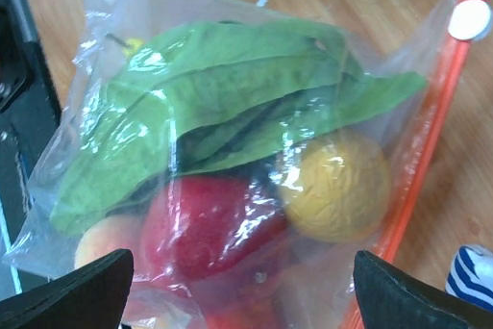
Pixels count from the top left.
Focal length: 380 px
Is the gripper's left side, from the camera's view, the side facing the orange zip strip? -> No.
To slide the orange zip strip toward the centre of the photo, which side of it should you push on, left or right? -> Right.
